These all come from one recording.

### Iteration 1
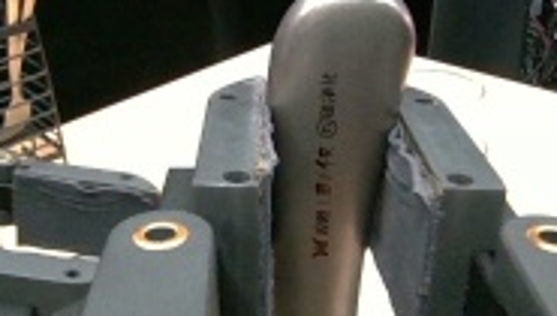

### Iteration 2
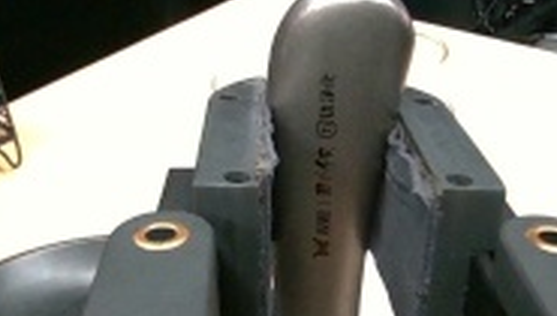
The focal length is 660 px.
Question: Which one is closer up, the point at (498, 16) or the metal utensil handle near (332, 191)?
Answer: metal utensil handle near (332, 191)

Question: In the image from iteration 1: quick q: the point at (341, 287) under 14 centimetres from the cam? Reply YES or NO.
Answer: YES

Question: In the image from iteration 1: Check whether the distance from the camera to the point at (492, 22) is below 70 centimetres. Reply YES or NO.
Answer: NO

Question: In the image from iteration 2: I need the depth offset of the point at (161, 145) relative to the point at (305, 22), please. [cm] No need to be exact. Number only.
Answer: 40

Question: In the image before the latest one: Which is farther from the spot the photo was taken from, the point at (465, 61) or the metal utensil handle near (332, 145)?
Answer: point at (465, 61)

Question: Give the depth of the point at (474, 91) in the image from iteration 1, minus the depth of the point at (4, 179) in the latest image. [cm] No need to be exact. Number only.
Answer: 13

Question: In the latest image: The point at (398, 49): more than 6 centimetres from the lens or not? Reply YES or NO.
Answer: YES

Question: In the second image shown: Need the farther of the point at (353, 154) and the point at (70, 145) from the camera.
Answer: point at (70, 145)

